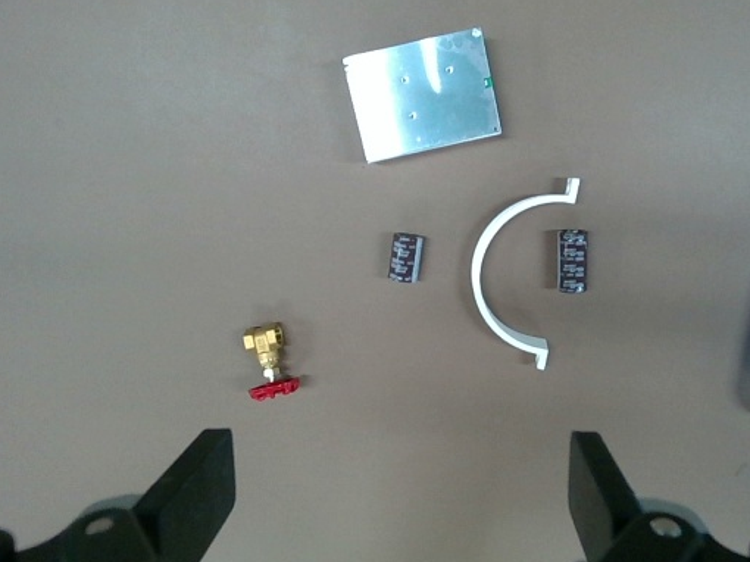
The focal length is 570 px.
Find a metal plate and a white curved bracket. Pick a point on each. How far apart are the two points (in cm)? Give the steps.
Metal plate: at (424, 93), depth ~ 52.7 cm
White curved bracket: at (536, 344), depth ~ 59.1 cm
Gap in the image plane ~ 26.9 cm
Depth gap = 59.1 - 52.7 = 6.4 cm
Total distance = sqrt(gap in the image plane**2 + depth gap**2) = sqrt(26.9**2 + 6.4**2) = 27.7 cm
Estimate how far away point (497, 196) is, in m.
0.585
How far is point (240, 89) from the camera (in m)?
0.561
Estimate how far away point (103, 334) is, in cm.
60.4
